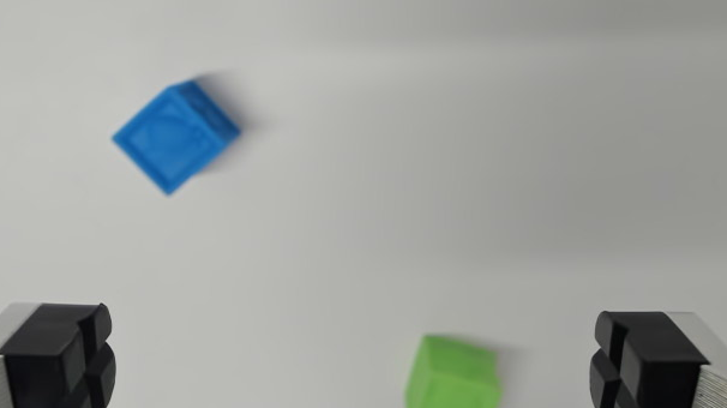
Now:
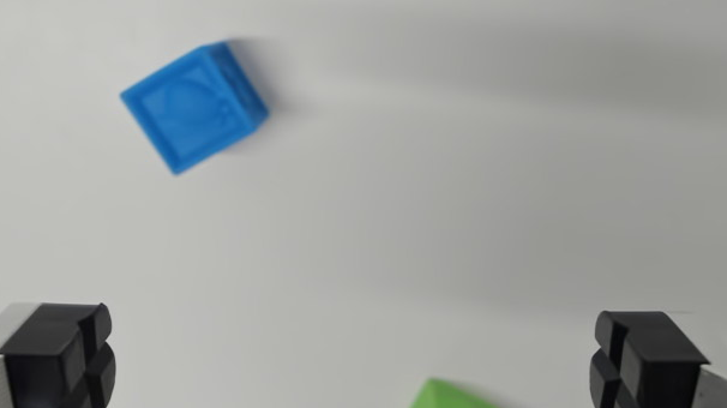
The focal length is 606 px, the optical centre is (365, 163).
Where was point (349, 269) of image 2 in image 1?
[336, 252]
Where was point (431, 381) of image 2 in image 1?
[426, 336]
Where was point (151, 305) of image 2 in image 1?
[175, 314]
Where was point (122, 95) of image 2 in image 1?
[113, 138]
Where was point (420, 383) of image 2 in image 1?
[417, 340]
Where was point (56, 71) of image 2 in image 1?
[60, 130]
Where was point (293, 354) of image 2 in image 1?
[303, 335]
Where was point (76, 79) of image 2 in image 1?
[77, 134]
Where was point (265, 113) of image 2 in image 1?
[236, 132]
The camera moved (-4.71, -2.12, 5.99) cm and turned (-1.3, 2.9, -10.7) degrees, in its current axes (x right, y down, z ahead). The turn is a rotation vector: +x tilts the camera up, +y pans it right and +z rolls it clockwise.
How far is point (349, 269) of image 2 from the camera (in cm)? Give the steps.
Same point in image 1: (336, 252)
Lens distortion: small
With the camera's turn undone = (336, 252) rotated by (1.3, -2.9, 10.7) degrees = (291, 229)
Shift in x = 291 - 349 = -58 px
Pixels from centre = 291 - 365 = -74 px
Depth = (focal length * move right - pixels from centre * move ahead) / shift = (606 * (-4.71) - (-74) * 5.99) / (-58) = (-2854.26 - (-443.26)) / (-58) = -2411 / (-58) = 41.6 cm
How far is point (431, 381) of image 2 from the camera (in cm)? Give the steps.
Same point in image 1: (426, 336)
Lens distortion: small
With the camera's turn undone = (426, 336) rotated by (1.3, -2.9, 10.7) degrees = (363, 326)
Shift in x = 363 - 431 = -68 px
Pixels from centre = 363 - 365 = -2 px
Depth = (focal length * move right - pixels from centre * move ahead) / shift = (606 * (-4.71) - (-2) * 5.99) / (-68) = (-2854.26 - (-11.98)) / (-68) = -2842.28 / (-68) = 41.8 cm
